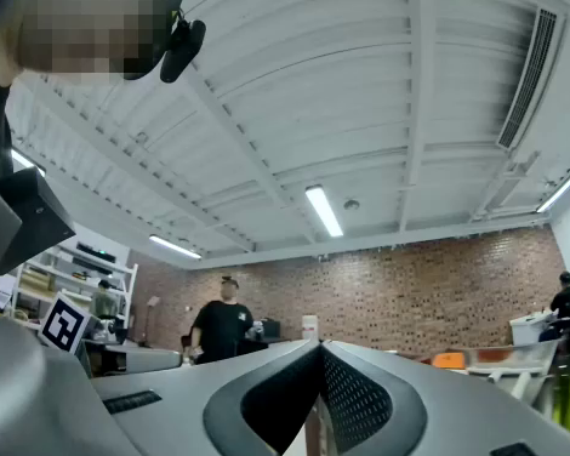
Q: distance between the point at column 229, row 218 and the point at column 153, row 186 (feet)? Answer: approx. 5.9 feet
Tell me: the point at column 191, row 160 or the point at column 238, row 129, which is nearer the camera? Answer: the point at column 238, row 129
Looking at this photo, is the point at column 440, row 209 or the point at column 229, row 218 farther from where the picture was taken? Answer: the point at column 229, row 218
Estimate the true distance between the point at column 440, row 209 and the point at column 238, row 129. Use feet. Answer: approx. 12.4 feet
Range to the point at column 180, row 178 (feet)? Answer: approx. 11.4 feet
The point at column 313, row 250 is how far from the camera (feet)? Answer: approx. 13.8 feet
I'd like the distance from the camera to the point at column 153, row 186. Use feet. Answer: approx. 10.9 feet
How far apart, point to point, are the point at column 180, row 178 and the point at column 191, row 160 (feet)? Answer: approx. 2.0 feet
